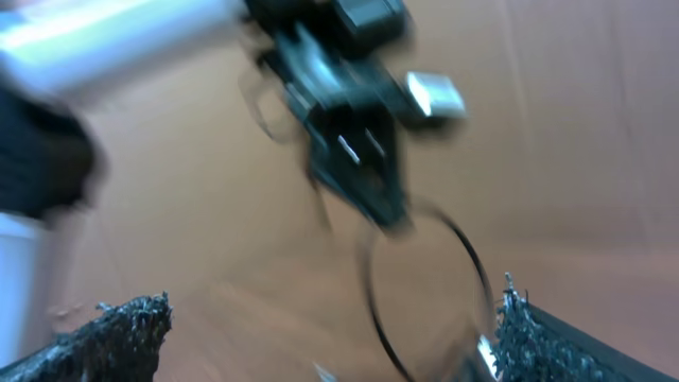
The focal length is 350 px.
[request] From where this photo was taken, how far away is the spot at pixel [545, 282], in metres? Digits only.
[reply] 0.527
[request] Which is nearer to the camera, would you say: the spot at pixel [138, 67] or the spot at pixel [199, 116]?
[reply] spot at pixel [138, 67]
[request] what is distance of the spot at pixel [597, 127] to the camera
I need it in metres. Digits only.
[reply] 0.517
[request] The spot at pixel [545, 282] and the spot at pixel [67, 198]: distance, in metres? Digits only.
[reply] 0.615
